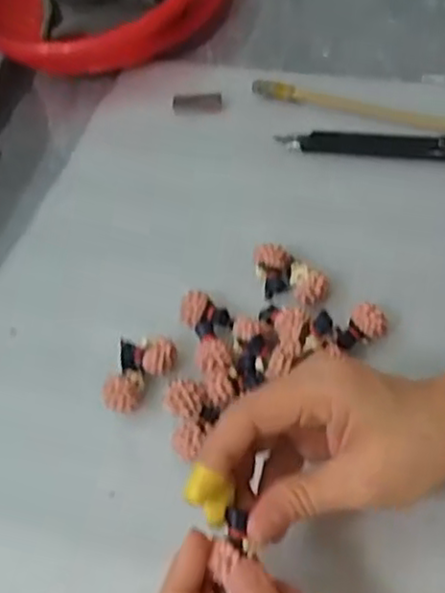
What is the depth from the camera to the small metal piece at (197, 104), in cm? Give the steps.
Opposite edges: (172, 103), (223, 103)
Physical size parallel to the image plane ≈ 3.5 cm
Apparent size = 223 - 172 = 51 px
Focal length ≈ 690 px
Depth = focal length · physical size / apparent size = 690 · 3.5 / 51 = 47.4 cm
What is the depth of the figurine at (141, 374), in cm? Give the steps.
Opposite edges: (126, 339), (126, 414)
Physical size parallel to the image plane ≈ 4.1 cm
Apparent size = 414 - 339 = 75 px
Depth = focal length · physical size / apparent size = 690 · 4.1 / 75 = 37.7 cm
